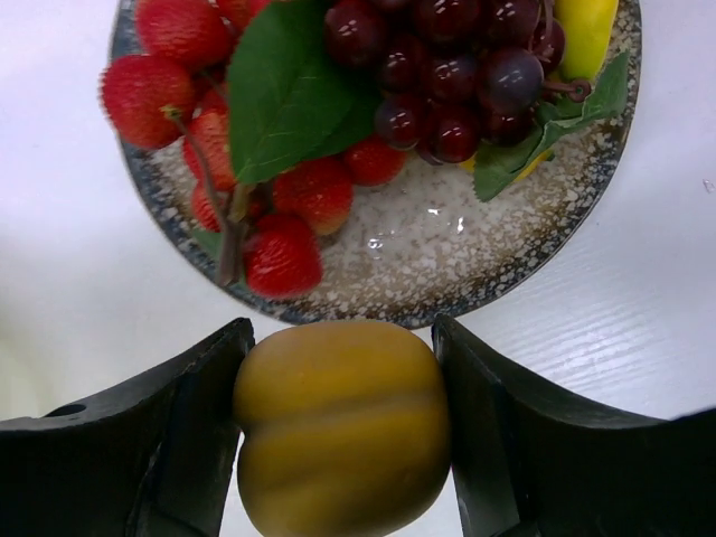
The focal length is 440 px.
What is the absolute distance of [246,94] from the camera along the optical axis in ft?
0.433

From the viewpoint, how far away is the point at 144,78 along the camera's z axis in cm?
17.6

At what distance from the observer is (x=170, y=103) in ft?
0.589

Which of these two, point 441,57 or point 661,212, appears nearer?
point 441,57

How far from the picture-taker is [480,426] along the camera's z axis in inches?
3.77

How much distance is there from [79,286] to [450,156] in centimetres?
24.6

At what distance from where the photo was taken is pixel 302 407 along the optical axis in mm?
104

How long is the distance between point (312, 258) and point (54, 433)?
0.466 feet

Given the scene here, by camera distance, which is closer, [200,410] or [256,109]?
[200,410]

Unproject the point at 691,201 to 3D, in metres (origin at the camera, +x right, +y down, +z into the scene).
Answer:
(0.166, -0.035, 0.218)

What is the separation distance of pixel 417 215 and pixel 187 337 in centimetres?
15.5

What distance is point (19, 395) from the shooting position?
0.287m

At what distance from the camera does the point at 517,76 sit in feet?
0.449

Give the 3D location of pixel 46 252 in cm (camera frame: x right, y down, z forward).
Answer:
(-20.2, -1.3, 28.2)

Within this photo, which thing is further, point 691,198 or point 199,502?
point 691,198

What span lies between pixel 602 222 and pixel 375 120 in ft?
0.444

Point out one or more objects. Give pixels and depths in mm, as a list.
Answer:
- banana [582, 27]: 164 mm
- yellow-orange round fruit [341, 430]: 100 mm
- grey speckled plate [448, 263]: 230 mm

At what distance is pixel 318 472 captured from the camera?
98 mm
